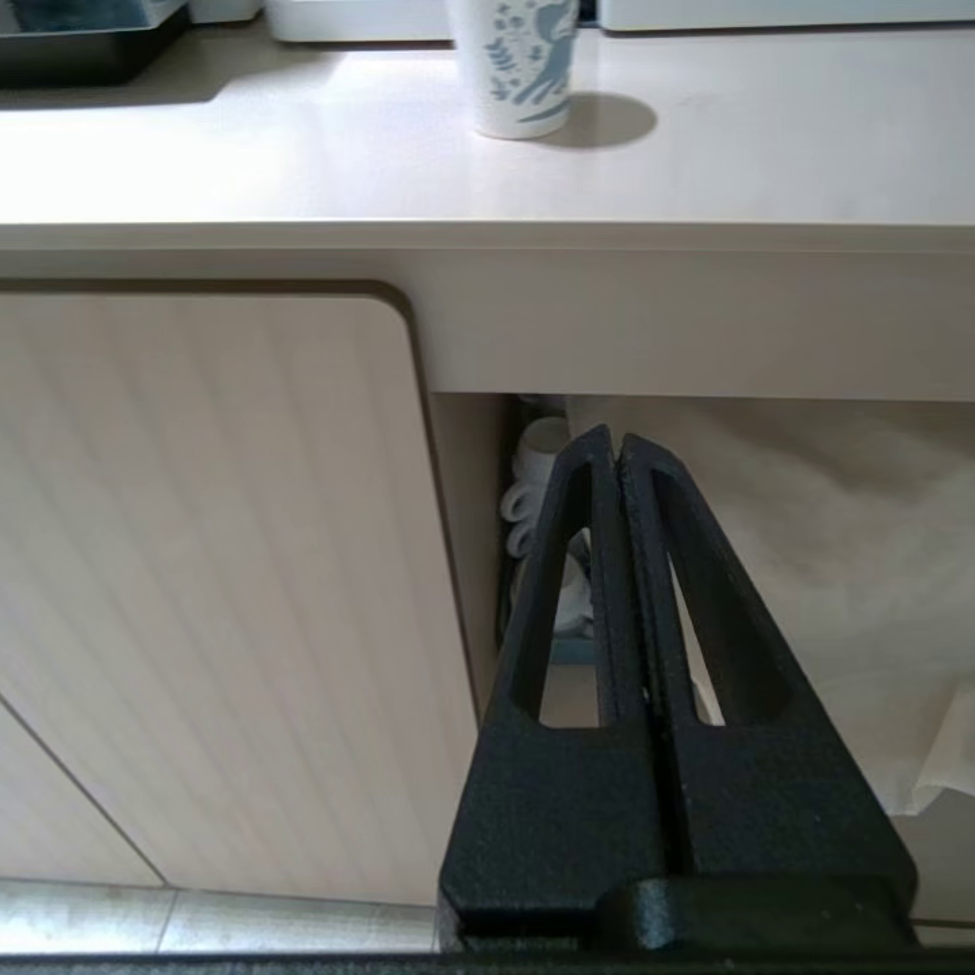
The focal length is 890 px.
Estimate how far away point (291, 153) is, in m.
0.464
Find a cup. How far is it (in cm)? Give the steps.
Position in the image: (523, 42)
Edges: (459, 69), (569, 69)
Apparent size = 569 − 459 = 110 px
Actual size ≈ 5.5 cm
Distance from the camera = focal length × actual size ÷ apparent size = 890 × 5.5 ÷ 110 = 44.5 cm
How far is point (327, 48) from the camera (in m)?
0.573
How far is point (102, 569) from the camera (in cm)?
60.2
